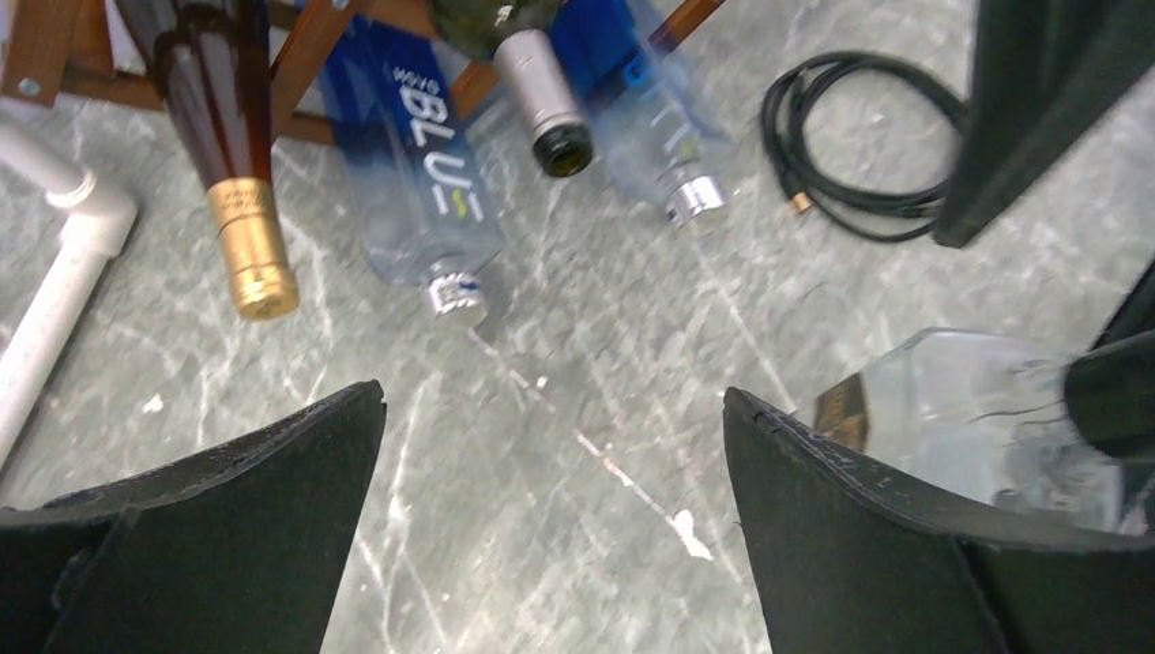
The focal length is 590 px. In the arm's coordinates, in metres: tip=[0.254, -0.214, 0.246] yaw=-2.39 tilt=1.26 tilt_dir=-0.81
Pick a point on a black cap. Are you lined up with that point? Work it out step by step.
Black cap: pixel (1109, 384)
Going straight down, the gripper lands at: (573, 495)
Error right in the picture ≈ 0.133 m
Error up in the picture ≈ 0.002 m
Picture right, in the arm's axes = (cos(yaw), sin(yaw)) = (cos(-2.39), sin(-2.39)) = (-0.731, -0.683)
Picture up, in the arm's axes = (-sin(yaw), cos(yaw)) = (0.683, -0.731)
Move = error right × picture right + error up × picture up = 0.133 × (-0.731, -0.683) + 0.002 × (0.683, -0.731) = (-0.096, -0.092) m
Target = tip + move = (0.254, -0.214) + (-0.096, -0.092) = (0.158, -0.306) m
Distance to move = √((-0.096)² + (-0.092)²) = 0.133 m
Lined up (within 0.02 m)? 0.133 ≥ 0.02, so no
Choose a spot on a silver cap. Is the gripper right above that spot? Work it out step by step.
Silver cap: pixel (455, 296)
Going straight down, the gripper lands at: (573, 495)
Error right in the picture ≈ -0.063 m
Error up in the picture ≈ 0.095 m
Picture right, in the arm's axes = (cos(yaw), sin(yaw)) = (cos(-2.39), sin(-2.39)) = (-0.731, -0.683)
Picture up, in the arm's axes = (-sin(yaw), cos(yaw)) = (0.683, -0.731)
Move = error right × picture right + error up × picture up = -0.063 × (-0.731, -0.683) + 0.095 × (0.683, -0.731) = (0.111, -0.026) m
Target = tip + move = (0.254, -0.214) + (0.111, -0.026) = (0.365, -0.240) m
Distance to move = √(0.111² + (-0.026)²) = 0.114 m
Lined up (within 0.02 m)? 0.114 ≥ 0.02, so no
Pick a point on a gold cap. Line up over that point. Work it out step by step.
Gold cap: pixel (262, 282)
Going straight down, the gripper lands at: (573, 495)
Error right in the picture ≈ -0.140 m
Error up in the picture ≈ 0.077 m
Picture right, in the arm's axes = (cos(yaw), sin(yaw)) = (cos(-2.39), sin(-2.39)) = (-0.731, -0.683)
Picture up, in the arm's axes = (-sin(yaw), cos(yaw)) = (0.683, -0.731)
Move = error right × picture right + error up × picture up = -0.140 × (-0.731, -0.683) + 0.077 × (0.683, -0.731) = (0.155, 0.039) m
Target = tip + move = (0.254, -0.214) + (0.155, 0.039) = (0.409, -0.175) m
Distance to move = √(0.155² + 0.039²) = 0.160 m
Already lined up (within 0.02 m)? 0.160 ≥ 0.02, so no
